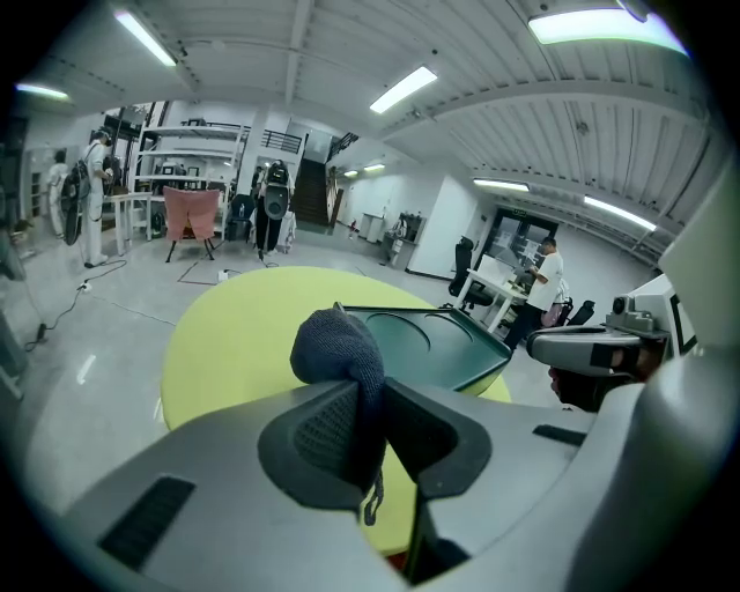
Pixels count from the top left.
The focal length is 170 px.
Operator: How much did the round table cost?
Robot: I can't tell the table's price from a photo.
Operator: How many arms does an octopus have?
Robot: An octopus has eight arms.
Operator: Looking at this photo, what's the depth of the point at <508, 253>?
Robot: 1.81 meters
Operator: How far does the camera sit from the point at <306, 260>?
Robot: 2.78 meters
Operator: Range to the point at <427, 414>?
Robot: 0.07 meters
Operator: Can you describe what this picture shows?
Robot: A gripper holds a dark, soft fabric item over a round yellow-green table with a dark green tray, in a large white workshop where several people are standing.
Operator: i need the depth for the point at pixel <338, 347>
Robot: 0.10 meters
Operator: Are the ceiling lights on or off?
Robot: They are on.
